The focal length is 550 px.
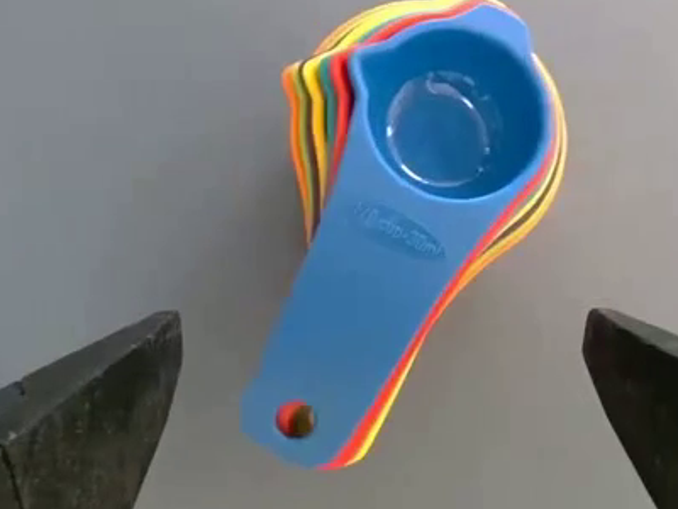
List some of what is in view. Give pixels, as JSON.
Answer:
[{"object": "measuring cups", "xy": [424, 148]}]

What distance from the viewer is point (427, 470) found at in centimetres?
19.3

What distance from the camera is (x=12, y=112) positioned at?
0.650 ft

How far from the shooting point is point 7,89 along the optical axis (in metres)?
0.199

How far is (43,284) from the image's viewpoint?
19.1cm

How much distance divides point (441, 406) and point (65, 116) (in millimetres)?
170

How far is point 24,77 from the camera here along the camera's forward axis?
20.1cm

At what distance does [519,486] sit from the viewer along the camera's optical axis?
194 millimetres

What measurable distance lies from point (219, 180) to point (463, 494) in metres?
0.140

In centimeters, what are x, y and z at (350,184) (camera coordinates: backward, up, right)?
(-12.6, 1.6, 0.3)

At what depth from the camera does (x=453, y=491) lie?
0.193 m

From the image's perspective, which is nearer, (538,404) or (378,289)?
(378,289)

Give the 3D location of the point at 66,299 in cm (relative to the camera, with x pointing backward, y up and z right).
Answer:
(-19.1, -1.5, -9.3)

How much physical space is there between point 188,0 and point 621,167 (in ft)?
0.582

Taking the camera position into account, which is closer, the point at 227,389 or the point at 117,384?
the point at 117,384

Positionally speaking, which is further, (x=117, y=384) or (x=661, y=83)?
(x=661, y=83)

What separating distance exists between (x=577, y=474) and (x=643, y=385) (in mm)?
127

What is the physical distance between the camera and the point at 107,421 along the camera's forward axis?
7.9 centimetres
